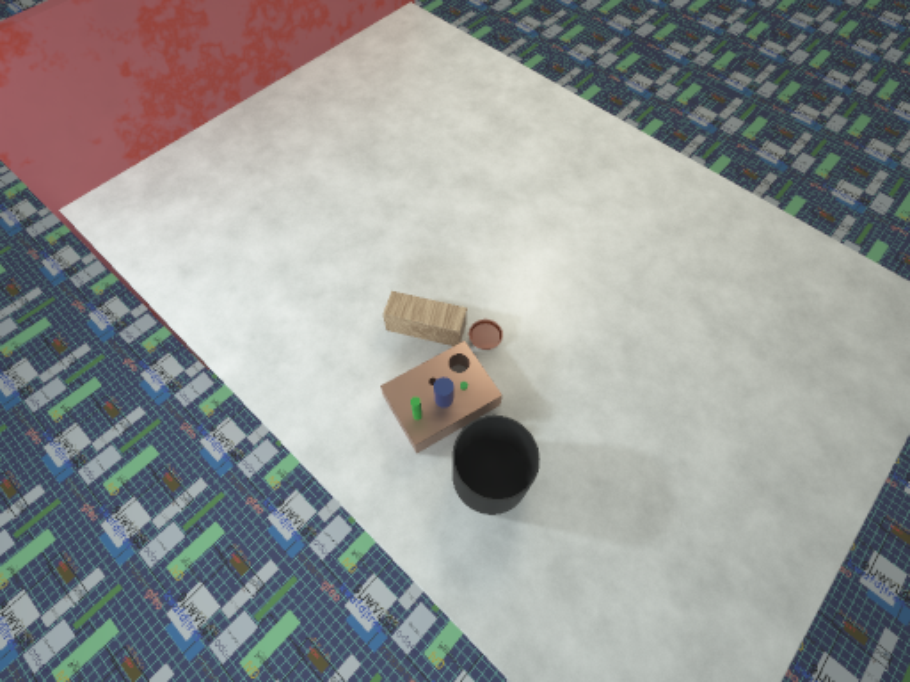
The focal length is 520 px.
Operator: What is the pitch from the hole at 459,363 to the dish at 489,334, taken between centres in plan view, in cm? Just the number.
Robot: 7
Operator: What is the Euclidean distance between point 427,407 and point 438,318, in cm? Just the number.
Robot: 13
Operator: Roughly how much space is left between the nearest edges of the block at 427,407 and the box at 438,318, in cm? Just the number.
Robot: 1
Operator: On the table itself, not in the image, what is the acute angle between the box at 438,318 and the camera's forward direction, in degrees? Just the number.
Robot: 76
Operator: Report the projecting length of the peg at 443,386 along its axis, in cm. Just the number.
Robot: 4
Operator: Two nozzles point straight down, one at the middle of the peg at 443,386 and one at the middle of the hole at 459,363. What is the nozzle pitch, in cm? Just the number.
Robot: 5
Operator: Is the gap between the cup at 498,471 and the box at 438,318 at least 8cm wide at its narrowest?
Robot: Yes
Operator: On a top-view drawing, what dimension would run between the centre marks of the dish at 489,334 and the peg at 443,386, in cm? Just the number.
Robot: 13
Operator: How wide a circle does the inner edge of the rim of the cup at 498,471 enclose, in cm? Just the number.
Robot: 9
